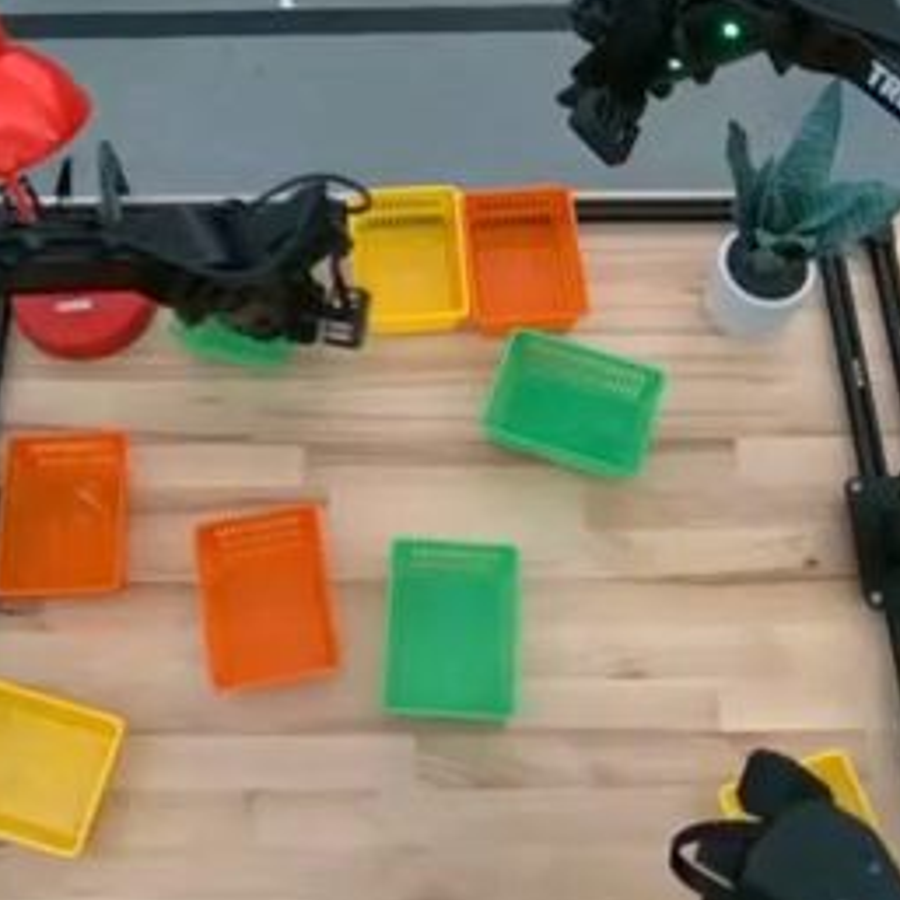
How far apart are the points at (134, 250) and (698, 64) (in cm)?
43.5
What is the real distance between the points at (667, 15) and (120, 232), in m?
0.431
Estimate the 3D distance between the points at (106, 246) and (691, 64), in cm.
44.6
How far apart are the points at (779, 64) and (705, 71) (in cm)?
6.3
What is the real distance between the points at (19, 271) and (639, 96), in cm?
48.3
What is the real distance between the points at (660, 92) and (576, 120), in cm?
8.4
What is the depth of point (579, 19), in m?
0.814
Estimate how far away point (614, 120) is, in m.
0.838
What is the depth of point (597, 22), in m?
0.807
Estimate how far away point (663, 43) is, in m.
0.822
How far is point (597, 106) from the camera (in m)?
0.830
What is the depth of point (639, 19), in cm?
82.2
